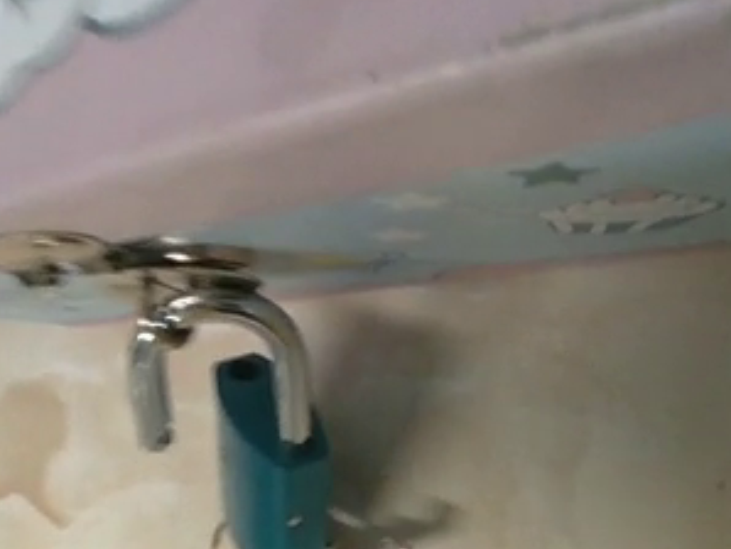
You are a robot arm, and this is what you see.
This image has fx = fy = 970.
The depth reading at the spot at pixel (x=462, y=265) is 13.0 centimetres.
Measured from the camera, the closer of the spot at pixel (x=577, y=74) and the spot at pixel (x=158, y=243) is the spot at pixel (x=577, y=74).
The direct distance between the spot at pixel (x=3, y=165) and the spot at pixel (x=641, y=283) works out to 7.9 centimetres.
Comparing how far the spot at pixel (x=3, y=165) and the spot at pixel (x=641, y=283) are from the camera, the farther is the spot at pixel (x=641, y=283).
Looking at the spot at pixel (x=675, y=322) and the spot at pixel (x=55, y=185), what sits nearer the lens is the spot at pixel (x=55, y=185).
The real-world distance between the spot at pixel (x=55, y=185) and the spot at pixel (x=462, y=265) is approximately 6.8 centimetres.
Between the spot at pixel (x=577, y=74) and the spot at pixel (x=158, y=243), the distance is 5.7 centimetres.
